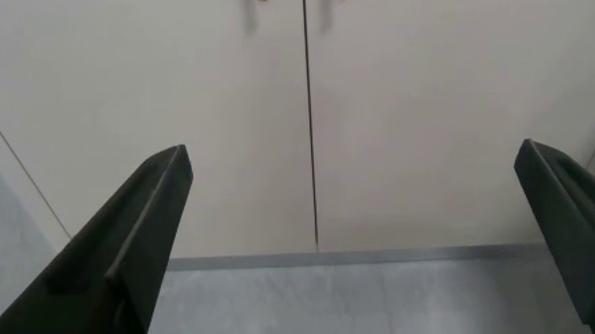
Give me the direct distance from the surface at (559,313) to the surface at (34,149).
871 mm
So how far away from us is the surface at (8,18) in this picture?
460 mm
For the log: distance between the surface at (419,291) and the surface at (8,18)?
719 mm
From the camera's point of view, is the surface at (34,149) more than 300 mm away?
yes
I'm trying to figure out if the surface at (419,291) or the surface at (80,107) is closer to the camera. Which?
the surface at (80,107)
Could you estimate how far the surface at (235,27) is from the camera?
470 mm
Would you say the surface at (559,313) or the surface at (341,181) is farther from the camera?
the surface at (559,313)
